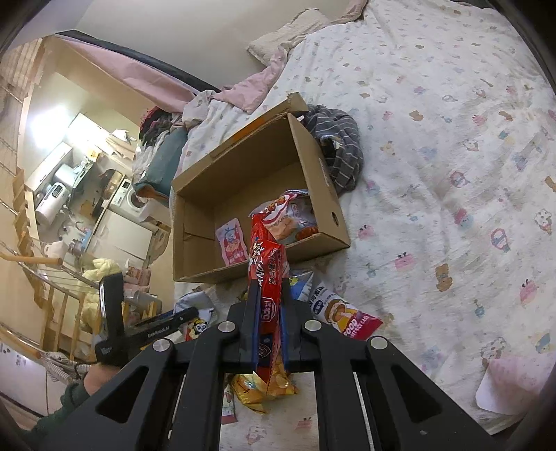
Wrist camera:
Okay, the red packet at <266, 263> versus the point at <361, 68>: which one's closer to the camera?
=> the red packet at <266, 263>
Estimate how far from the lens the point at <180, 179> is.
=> ~43.0 cm
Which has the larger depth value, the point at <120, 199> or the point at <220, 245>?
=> the point at <120, 199>
